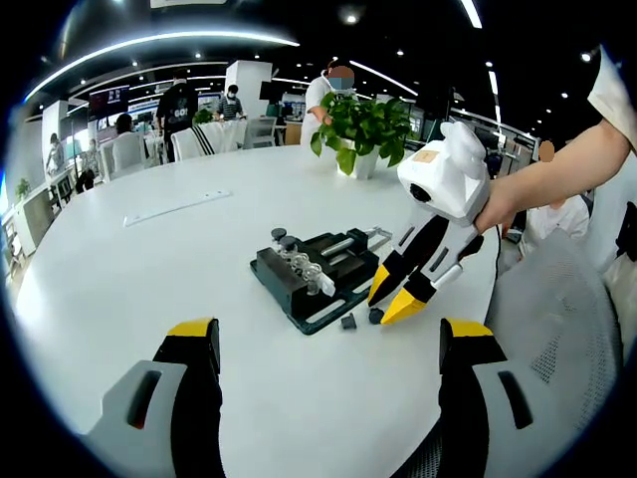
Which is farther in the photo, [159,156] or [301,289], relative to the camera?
[159,156]

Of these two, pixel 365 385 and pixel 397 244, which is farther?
pixel 397 244

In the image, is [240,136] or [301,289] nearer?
[301,289]

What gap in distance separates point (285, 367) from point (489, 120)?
656.6 cm

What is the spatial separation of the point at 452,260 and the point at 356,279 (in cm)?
13.5

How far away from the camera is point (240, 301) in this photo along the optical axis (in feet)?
0.747

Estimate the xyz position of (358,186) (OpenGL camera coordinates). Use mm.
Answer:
(104, 138, -645)

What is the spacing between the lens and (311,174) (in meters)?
0.715

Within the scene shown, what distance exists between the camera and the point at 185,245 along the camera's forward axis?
0.303 meters

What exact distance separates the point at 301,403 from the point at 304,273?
0.133m

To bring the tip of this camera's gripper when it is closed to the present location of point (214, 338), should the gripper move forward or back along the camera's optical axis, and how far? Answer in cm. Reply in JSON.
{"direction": "back", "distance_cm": 3.3}

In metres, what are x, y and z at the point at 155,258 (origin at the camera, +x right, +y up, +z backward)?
(-0.280, -0.046, -0.261)

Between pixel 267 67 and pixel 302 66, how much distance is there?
0.972 m

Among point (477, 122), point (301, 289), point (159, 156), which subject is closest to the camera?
point (301, 289)

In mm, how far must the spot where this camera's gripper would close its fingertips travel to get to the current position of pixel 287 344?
102

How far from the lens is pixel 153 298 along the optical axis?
19.7 cm

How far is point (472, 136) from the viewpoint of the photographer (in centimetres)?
12.5

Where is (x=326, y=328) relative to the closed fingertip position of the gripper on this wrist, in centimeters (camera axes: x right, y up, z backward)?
(-0.2, -4.7, -9.6)

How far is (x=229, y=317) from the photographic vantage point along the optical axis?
0.673 ft

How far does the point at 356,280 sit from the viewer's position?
10.78 inches

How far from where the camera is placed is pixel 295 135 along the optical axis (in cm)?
393.6

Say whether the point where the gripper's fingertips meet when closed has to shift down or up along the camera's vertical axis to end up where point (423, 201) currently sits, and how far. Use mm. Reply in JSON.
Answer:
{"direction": "up", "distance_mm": 85}

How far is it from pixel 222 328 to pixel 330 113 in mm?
698

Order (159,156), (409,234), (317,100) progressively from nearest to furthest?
(409,234) < (317,100) < (159,156)

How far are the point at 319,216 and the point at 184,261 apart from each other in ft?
0.908

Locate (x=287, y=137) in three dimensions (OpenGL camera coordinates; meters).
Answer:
(-0.789, 1.902, -3.971)

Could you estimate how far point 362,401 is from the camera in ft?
0.456
